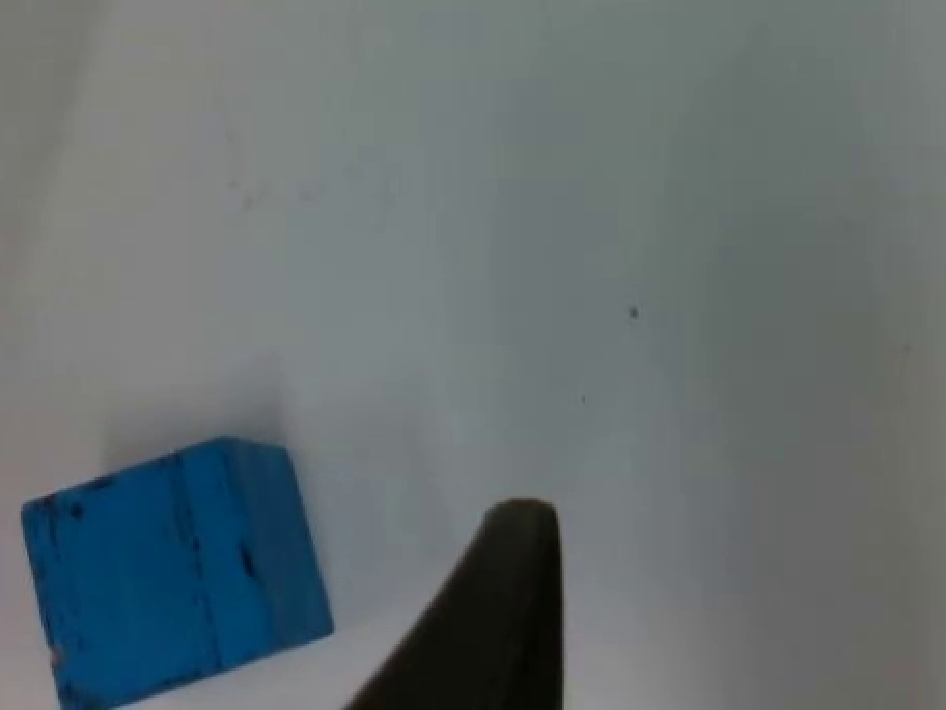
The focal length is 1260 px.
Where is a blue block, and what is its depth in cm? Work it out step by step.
Pixel: (173, 563)
Opposite edges: (42, 614), (305, 526)
Apparent size = √((305 − 42)² + (614 − 526)²) = 277 px
Actual size ≈ 6.3 cm
Depth = focal length × actual size / apparent size = 1260 × 6.3 / 277 = 28.7 cm
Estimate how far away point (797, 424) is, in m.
0.332
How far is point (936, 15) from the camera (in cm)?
36.0
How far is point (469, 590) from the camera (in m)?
0.098
